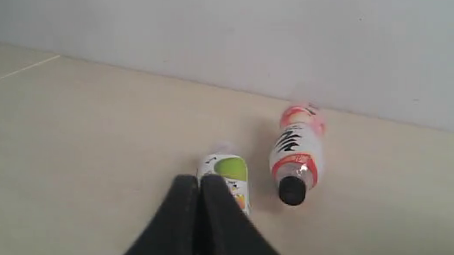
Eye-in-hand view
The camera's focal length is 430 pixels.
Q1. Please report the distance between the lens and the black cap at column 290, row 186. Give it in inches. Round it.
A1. 19 in

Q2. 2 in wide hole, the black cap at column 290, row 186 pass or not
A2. yep

